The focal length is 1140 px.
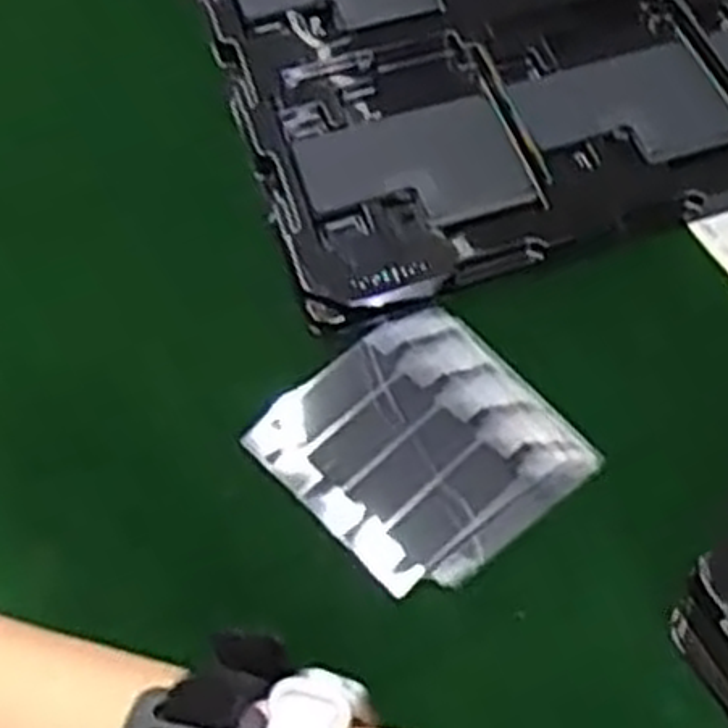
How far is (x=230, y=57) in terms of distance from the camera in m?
0.54

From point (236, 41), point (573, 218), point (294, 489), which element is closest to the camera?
point (294, 489)

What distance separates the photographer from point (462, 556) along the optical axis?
1.292 ft

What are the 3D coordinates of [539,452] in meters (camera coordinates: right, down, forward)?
(0.064, 0.032, 0.408)

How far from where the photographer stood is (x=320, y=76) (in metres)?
0.52

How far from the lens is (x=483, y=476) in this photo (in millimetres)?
405

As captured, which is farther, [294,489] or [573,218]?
[573,218]

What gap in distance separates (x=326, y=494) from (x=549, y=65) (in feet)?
0.76

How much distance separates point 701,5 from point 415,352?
23.9cm

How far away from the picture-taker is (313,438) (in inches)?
16.67

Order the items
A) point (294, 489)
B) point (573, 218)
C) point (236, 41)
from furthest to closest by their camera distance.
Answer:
point (236, 41) > point (573, 218) > point (294, 489)

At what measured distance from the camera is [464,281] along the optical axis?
45.3cm

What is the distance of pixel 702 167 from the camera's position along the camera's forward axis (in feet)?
1.54

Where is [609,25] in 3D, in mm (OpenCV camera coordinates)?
(117, -163, 525)

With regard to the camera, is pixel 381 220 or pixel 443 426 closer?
pixel 443 426

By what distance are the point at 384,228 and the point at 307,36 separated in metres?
0.12

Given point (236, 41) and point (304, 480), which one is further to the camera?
point (236, 41)

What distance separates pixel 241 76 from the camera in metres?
0.53

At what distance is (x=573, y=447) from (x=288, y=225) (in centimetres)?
15.4

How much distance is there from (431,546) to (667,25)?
0.930 feet

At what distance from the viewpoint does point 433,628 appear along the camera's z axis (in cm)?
38.5

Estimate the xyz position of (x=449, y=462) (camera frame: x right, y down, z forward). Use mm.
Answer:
(31, 35, 410)

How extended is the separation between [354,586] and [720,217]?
8.27 inches
